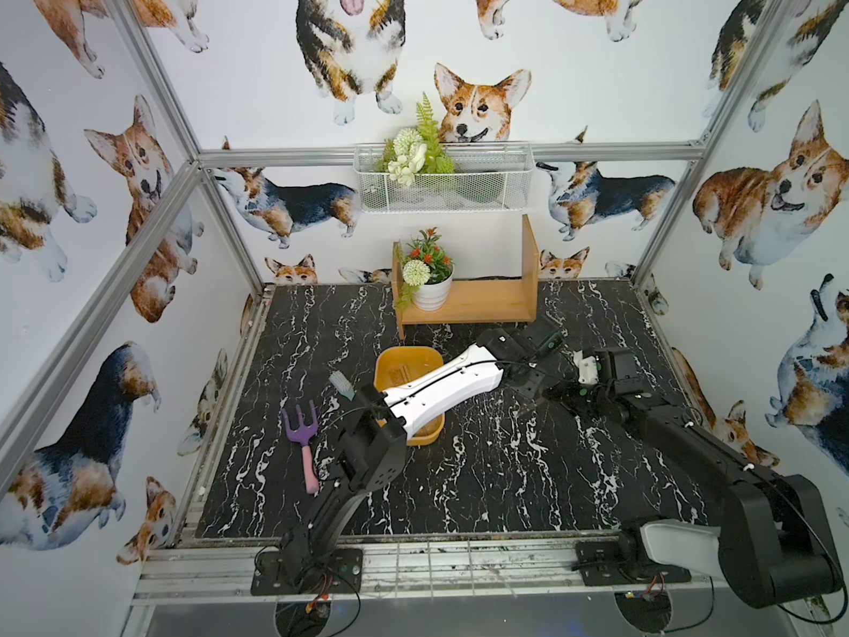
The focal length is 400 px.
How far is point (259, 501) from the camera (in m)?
0.839
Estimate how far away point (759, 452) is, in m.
0.843
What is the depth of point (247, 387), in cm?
101.8
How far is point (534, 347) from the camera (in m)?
0.664
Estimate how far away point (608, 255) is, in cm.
122.2
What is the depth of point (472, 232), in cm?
112.6
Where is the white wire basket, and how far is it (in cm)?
(486, 176), 86.2 cm
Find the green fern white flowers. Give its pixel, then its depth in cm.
(411, 152), 80.7 cm
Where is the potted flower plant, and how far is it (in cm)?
(427, 268), 96.0 cm
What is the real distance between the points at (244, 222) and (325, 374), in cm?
47.4
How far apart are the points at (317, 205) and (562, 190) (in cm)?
64.8
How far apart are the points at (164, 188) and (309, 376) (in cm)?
52.7
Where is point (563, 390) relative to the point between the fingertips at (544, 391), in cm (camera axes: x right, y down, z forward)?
0.7, -2.2, -10.8
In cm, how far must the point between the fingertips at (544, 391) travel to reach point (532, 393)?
14.0
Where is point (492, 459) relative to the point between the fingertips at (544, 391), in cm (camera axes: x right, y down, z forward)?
-11.5, 15.2, 0.5
